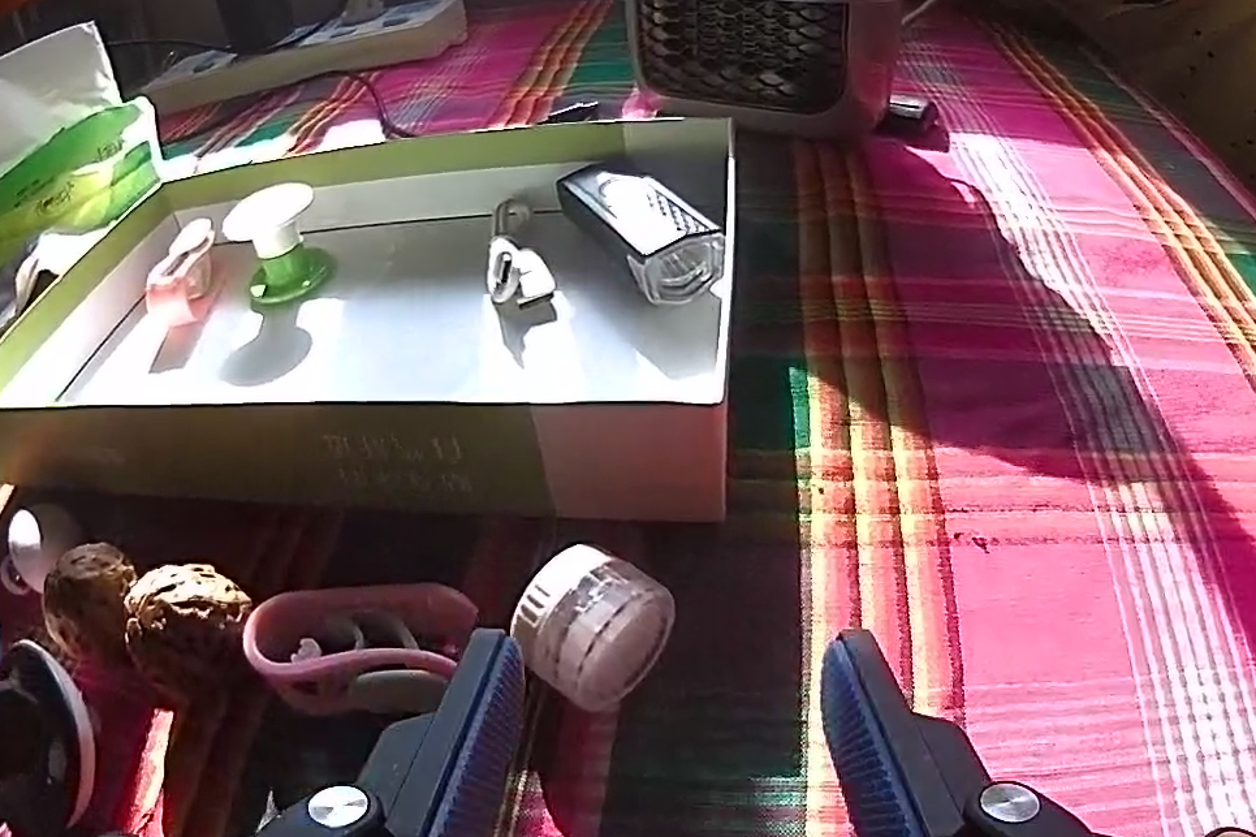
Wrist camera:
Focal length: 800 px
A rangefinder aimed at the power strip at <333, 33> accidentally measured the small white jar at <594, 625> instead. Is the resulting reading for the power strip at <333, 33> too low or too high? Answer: Too low.
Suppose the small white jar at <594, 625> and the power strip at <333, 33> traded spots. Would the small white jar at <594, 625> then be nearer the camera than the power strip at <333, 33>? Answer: No.
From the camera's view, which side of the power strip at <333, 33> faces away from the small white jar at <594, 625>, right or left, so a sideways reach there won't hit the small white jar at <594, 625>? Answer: Left.
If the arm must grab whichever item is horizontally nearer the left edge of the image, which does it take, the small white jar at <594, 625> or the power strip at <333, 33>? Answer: The power strip.
